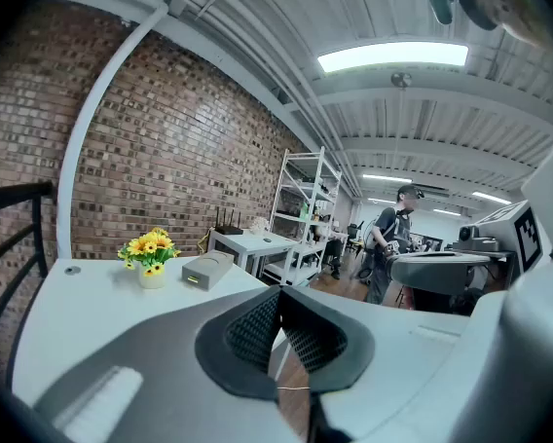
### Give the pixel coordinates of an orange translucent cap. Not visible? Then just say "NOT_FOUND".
NOT_FOUND

### Looking at this photo, what's the depth of the spot at pixel column 281, row 138? Tell me briefly.
Estimated at 1.99 metres.

